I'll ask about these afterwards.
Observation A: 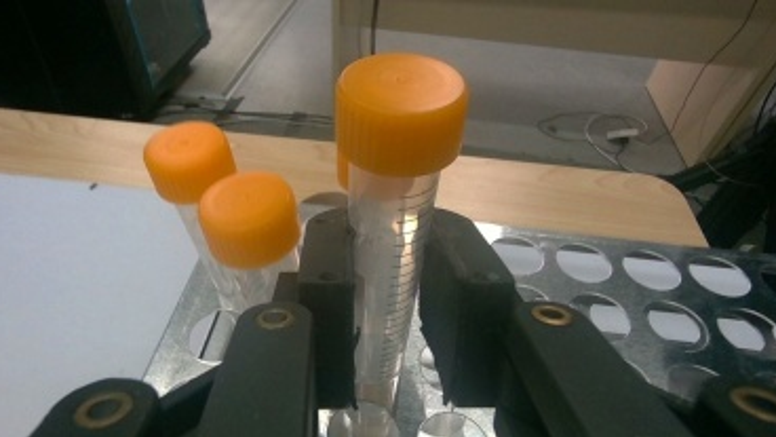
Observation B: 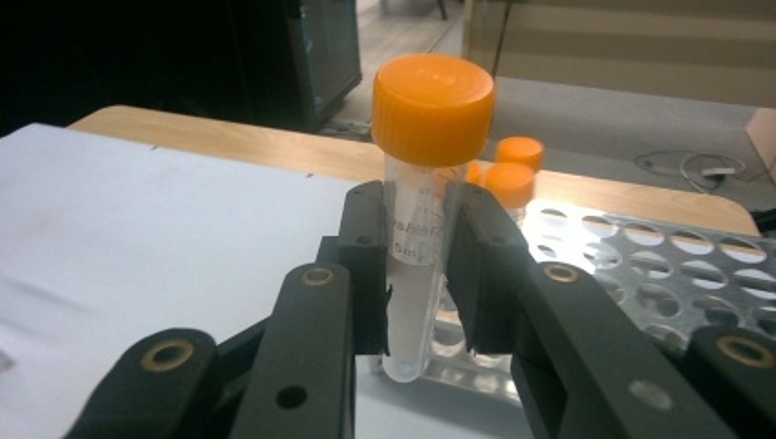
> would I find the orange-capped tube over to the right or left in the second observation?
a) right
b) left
a)
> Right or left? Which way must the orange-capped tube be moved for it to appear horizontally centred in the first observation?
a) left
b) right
b)
